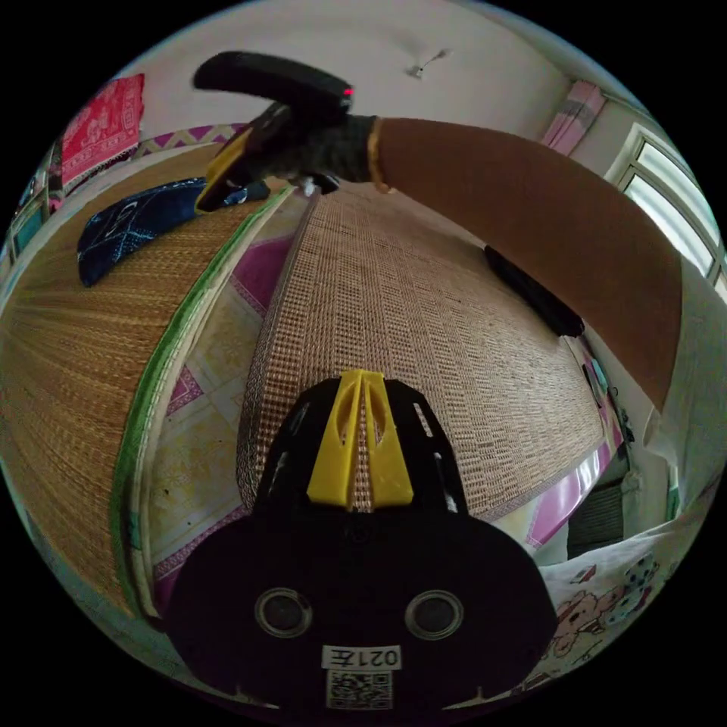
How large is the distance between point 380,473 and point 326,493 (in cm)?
1.9

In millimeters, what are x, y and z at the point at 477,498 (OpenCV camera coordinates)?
(119, 140, 190)

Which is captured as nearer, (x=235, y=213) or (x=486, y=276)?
(x=235, y=213)

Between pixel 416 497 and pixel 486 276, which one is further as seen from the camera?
pixel 486 276

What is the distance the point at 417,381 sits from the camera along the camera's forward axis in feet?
0.783

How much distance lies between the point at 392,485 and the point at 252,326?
22.0cm

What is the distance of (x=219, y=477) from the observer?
132 mm

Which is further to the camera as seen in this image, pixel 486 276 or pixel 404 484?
pixel 486 276

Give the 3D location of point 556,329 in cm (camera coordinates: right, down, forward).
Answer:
(67.4, -14.5, 58.0)

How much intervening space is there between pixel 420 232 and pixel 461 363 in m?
0.450

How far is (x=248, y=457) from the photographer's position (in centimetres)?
13.6

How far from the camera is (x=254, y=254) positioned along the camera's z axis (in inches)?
10.57

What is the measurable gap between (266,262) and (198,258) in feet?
0.327

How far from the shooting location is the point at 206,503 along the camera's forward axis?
11.7cm

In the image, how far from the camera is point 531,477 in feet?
0.768

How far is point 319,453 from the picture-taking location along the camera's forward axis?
7.4cm

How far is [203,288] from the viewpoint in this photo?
0.612 ft

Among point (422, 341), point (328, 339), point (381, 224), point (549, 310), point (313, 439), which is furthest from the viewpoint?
point (549, 310)

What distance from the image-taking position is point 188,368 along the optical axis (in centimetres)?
16.4

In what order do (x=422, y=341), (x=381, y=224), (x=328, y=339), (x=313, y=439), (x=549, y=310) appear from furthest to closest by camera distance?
1. (x=549, y=310)
2. (x=381, y=224)
3. (x=422, y=341)
4. (x=328, y=339)
5. (x=313, y=439)

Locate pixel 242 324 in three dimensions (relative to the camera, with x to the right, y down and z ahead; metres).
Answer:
(-0.138, -0.050, 0.210)

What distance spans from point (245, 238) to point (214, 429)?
0.275 meters

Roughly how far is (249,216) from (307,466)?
1.288 ft
